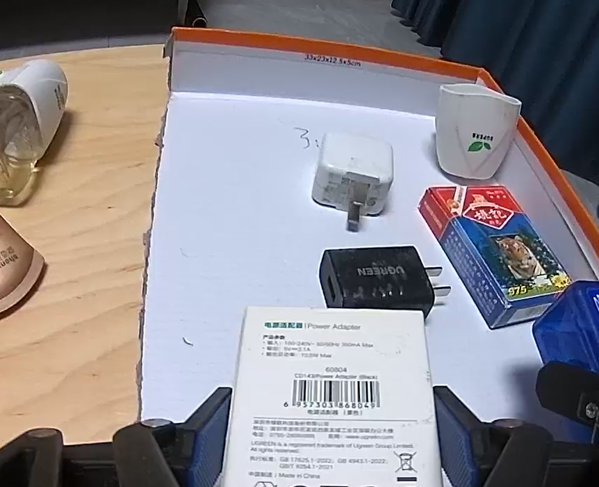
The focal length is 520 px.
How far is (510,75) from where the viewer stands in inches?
47.56

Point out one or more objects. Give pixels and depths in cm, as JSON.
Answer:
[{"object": "black UGREEN charger", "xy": [377, 277], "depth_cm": 22.3}, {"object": "orange-rimmed tray", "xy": [269, 252], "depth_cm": 25.1}, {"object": "red-and-blue tiger pack", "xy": [496, 253], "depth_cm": 25.2}, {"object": "white power adapter box", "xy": [332, 418], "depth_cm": 13.1}, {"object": "white cup", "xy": [476, 127], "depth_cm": 29.3}, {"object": "white charger", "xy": [354, 170], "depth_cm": 26.2}]

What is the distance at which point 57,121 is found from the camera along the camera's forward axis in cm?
27.4

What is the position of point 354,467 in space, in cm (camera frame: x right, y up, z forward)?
(1.3, -5.6, 12.1)

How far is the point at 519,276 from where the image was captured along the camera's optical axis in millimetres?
244

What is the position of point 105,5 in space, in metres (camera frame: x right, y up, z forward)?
(-0.554, 0.680, 1.294)

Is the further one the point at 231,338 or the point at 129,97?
the point at 129,97

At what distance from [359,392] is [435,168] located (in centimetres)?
22.1

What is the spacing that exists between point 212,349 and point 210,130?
0.15m

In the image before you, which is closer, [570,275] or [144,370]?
[144,370]

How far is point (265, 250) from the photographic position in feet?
0.82

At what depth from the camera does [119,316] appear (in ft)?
0.70

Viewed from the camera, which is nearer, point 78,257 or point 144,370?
point 144,370

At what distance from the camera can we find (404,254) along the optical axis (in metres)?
0.23

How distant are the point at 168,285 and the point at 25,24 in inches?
51.86

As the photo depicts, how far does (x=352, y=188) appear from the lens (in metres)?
0.27

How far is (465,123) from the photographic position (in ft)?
0.96

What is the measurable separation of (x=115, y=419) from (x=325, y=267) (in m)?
0.11
